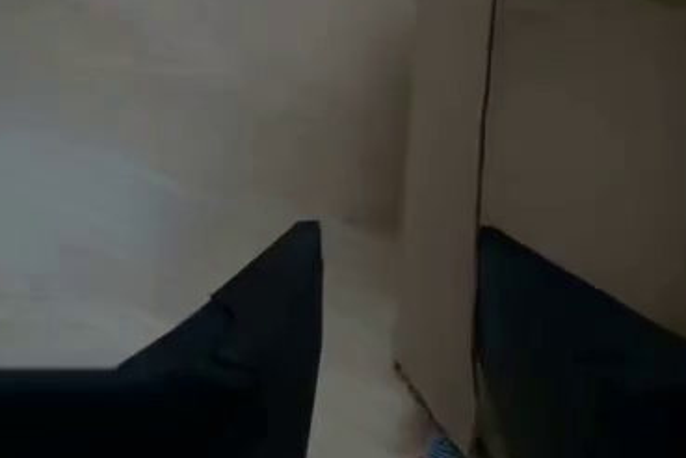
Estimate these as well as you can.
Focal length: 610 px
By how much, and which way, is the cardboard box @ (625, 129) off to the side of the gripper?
Estimate: 3.0 inches to the right.
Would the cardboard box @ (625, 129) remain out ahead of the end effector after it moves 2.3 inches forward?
Yes
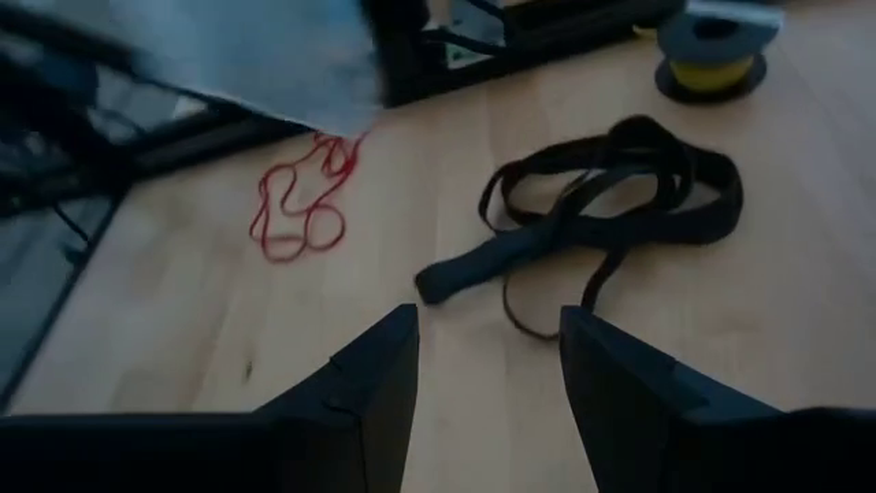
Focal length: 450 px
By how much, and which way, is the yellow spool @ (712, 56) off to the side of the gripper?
Estimate: 6.3 inches to the right.
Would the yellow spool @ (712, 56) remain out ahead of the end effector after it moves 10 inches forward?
No
